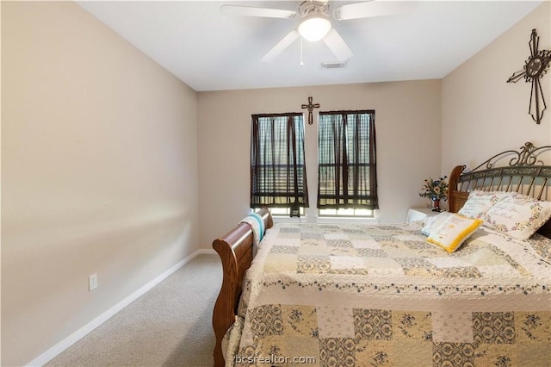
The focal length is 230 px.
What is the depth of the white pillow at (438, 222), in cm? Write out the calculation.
Edges: (422, 234), (448, 212)
True size ~ 30.3 cm
Size in pixels = sqrt((448 - 422)**2 + (234 - 212)**2) = 34 px
Depth = focal length * true size / size in pixels = 230 * 30.3 / 34 = 205.0 cm
